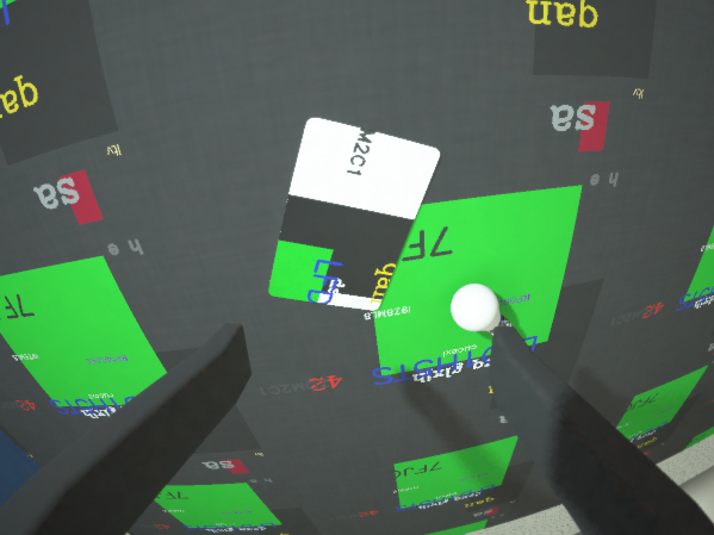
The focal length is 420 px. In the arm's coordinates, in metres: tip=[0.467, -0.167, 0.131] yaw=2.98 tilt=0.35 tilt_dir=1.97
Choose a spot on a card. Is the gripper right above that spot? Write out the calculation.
Card: pixel (348, 213)
Going straight down, the gripper lands at: (346, 236)
Error right in the picture ≈ 0.002 m
Error up in the picture ≈ 0.011 m
Picture right, in the arm's axes = (cos(yaw), sin(yaw)) = (cos(2.98), sin(2.98)) = (-0.987, 0.161)
Picture up, in the arm's axes = (-sin(yaw), cos(yaw)) = (-0.161, -0.987)
Move = error right * picture right + error up * picture up = 0.002 * (-0.987, 0.161) + 0.011 * (-0.161, -0.987) = (-0.004, -0.011) m
New position = tip + move = (0.467, -0.167) + (-0.004, -0.011) = (0.463, -0.178) m
Distance to move = sqrt((-0.004)^2 + (-0.011)^2) = 0.012 m
Lined up (within 0.02 m)? 0.012 < 0.02, so yes
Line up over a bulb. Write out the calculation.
Bulb: pixel (477, 309)
Going straight down, the gripper lands at: (346, 236)
Error right in the picture ≈ 0.056 m
Error up in the picture ≈ -0.034 m
Picture right, in the arm's axes = (cos(yaw), sin(yaw)) = (cos(2.98), sin(2.98)) = (-0.987, 0.161)
Picture up, in the arm's axes = (-sin(yaw), cos(yaw)) = (-0.161, -0.987)
Move = error right * picture right + error up * picture up = 0.056 * (-0.987, 0.161) + (-0.034) * (-0.161, -0.987) = (-0.050, 0.043) m
New position = tip + move = (0.467, -0.167) + (-0.050, 0.043) = (0.417, -0.124) m
Distance to move = sqrt((-0.050)^2 + 0.043^2) = 0.066 m
Already lined up (within 0.02 m)? 0.066 >= 0.02, so no
